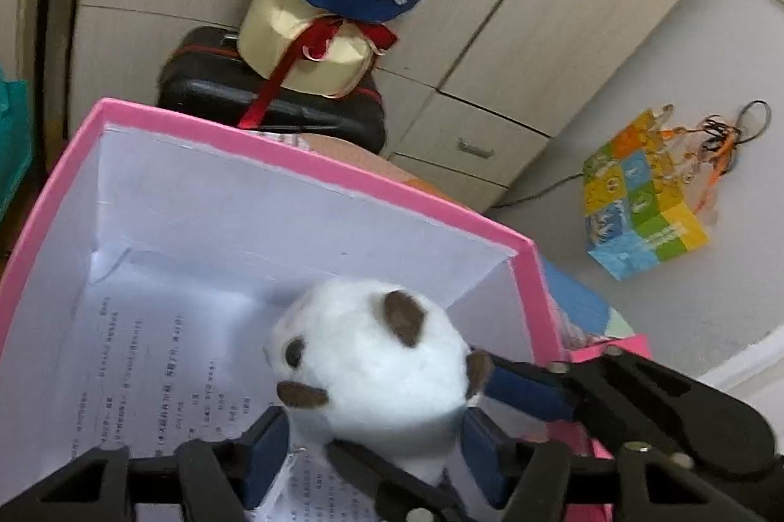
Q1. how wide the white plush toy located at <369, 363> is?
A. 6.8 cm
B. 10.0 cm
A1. A

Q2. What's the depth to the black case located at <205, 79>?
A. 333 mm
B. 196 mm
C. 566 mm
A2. C

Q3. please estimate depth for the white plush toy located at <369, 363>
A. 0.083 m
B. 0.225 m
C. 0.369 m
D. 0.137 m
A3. D

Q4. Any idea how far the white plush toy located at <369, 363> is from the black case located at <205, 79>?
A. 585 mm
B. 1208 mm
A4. A

